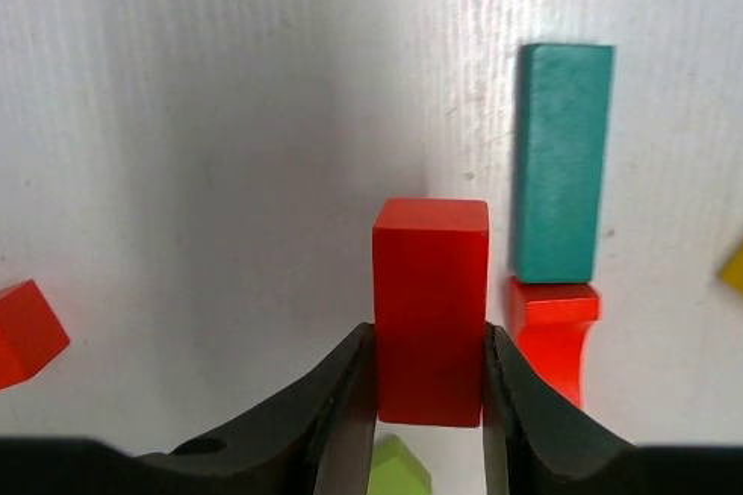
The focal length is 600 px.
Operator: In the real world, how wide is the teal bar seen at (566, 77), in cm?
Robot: That'd be about 2.7 centimeters.
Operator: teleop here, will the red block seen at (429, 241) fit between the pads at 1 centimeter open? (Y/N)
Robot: N.
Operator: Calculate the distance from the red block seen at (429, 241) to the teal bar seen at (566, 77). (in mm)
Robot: Roughly 83 millimeters in a straight line.
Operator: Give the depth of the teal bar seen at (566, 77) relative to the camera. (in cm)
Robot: 17.8 centimeters from the camera.
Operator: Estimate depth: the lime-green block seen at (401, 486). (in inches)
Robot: Its depth is about 8.7 inches.
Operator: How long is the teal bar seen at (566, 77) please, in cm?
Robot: I make the teal bar seen at (566, 77) about 7.5 centimeters.
